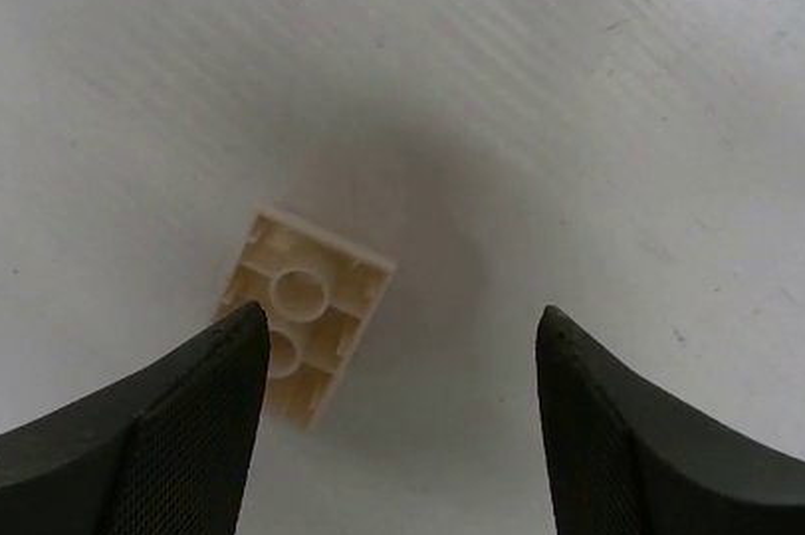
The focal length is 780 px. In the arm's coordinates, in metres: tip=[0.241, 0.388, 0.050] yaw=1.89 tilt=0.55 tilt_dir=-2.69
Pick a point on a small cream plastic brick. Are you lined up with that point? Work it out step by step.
Small cream plastic brick: pixel (306, 318)
Spot straight below the gripper: (419, 257)
Offset right in the image ≈ -0.023 m
Offset up in the image ≈ -0.007 m
Image right, in the arm's axes = (cos(yaw), sin(yaw)) = (cos(1.89), sin(1.89)) = (-0.314, 0.949)
Image up, in the arm's axes = (-sin(yaw), cos(yaw)) = (-0.949, -0.314)
Move = offset right × image right + offset up × image up = -0.023 × (-0.314, 0.949) + (-0.007) × (-0.949, -0.314) = (0.014, -0.020) m
New position = tip + move = (0.241, 0.388) + (0.014, -0.020) = (0.255, 0.368) m
Length of the move = √(0.014² + (-0.020)²) = 0.024 m
Lined up (within 0.02 m)? 0.024 ≥ 0.02, so no
